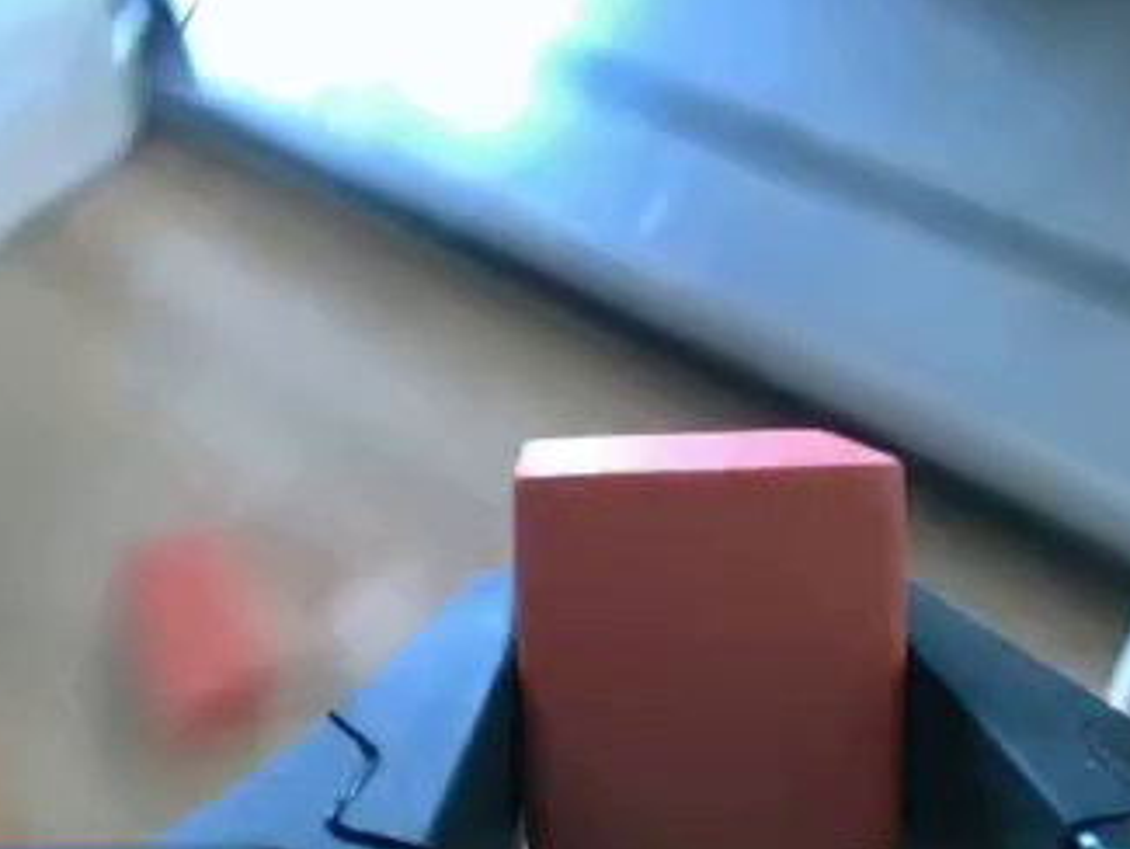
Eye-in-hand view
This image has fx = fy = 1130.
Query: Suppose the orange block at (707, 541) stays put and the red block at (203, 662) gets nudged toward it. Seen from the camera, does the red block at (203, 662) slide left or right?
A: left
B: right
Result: B
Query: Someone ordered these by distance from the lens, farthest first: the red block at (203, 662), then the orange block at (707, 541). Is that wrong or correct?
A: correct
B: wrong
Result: A
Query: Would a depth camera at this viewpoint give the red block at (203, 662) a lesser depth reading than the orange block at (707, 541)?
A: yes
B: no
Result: B
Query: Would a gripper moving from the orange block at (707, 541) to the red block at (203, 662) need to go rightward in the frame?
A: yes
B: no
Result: B
